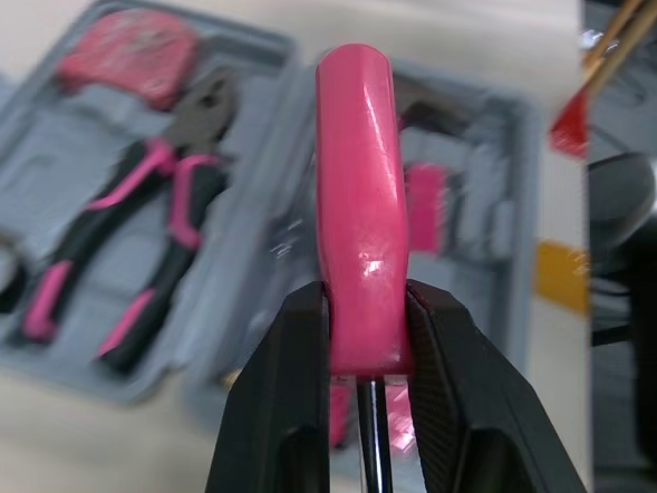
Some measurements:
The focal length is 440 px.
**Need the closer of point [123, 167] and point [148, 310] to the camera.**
Pretty sure it's point [148, 310].

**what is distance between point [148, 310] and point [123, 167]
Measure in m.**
It's about 0.069 m.

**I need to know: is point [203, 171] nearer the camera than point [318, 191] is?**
No.

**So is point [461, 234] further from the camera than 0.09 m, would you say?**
Yes.

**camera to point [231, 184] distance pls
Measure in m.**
Close to 0.197 m.

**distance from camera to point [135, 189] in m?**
That's 0.188 m.

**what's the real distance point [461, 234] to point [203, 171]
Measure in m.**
It comes to 0.117 m.

